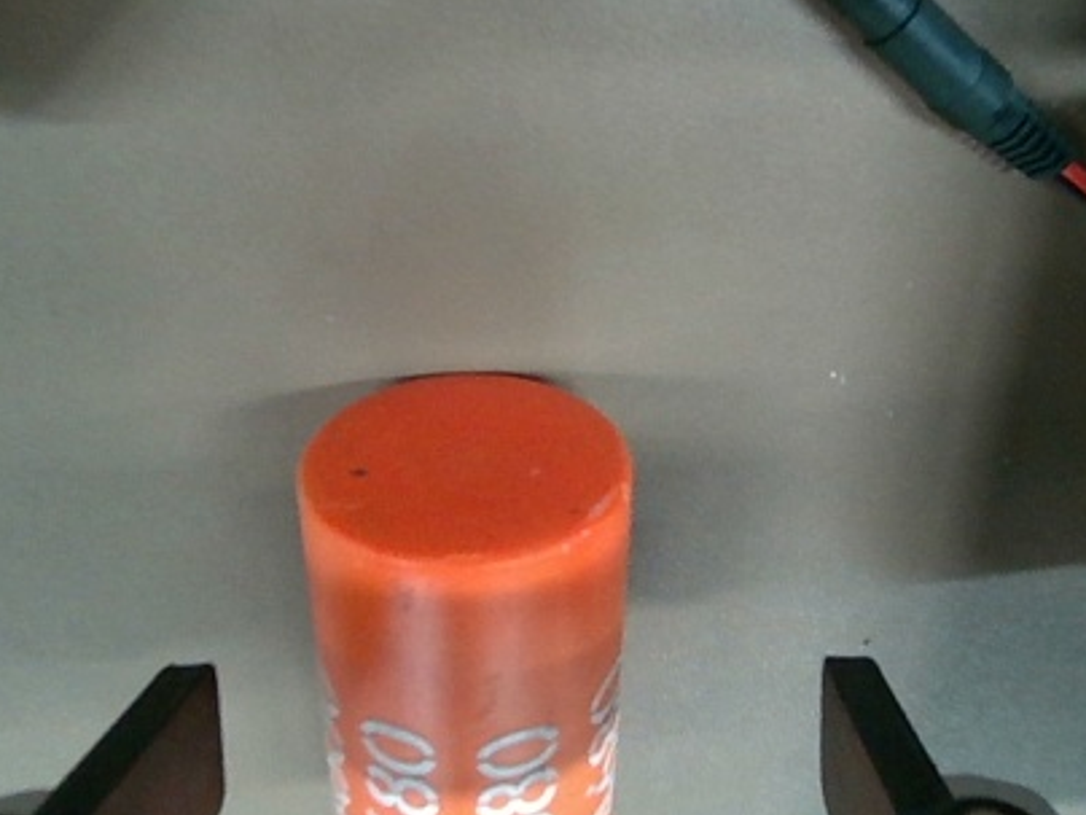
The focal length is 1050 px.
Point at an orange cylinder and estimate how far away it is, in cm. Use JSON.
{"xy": [461, 496], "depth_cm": 13.9}
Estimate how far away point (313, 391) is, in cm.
16.2
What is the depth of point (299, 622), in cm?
18.2
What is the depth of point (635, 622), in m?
0.194
